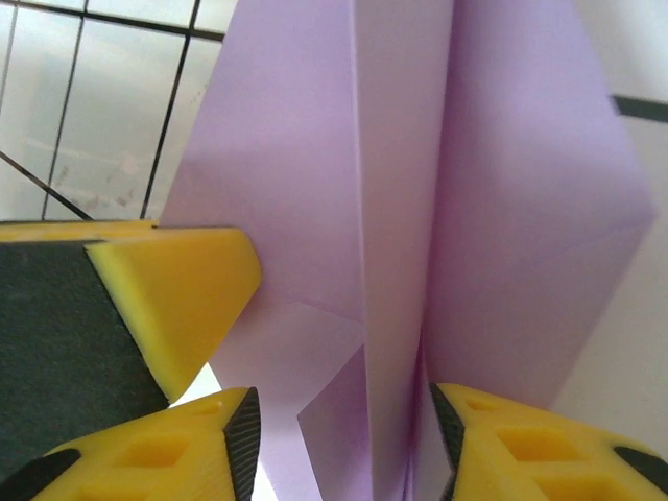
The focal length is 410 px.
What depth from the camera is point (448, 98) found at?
0.102m

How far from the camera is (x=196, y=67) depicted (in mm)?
168

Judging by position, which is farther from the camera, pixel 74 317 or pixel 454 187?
pixel 454 187

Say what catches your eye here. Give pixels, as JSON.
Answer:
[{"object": "paper", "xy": [313, 157]}]

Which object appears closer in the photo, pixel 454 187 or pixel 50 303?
pixel 50 303

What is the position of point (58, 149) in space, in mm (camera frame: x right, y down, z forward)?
(-160, -61, 238)

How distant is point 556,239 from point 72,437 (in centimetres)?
10.8

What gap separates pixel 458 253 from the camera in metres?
0.103

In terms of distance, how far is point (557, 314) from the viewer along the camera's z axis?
9.2 centimetres

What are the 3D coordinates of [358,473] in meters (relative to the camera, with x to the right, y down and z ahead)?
(0.007, 0.061, 0.114)

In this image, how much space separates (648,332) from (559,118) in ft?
0.163

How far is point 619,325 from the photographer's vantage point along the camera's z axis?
0.087m

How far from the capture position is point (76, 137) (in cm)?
22.6

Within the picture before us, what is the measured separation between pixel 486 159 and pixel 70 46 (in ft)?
0.815

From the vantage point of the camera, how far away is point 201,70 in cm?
16.6

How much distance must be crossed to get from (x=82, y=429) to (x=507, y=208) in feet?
0.332

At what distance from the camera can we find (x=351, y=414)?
11.4 centimetres
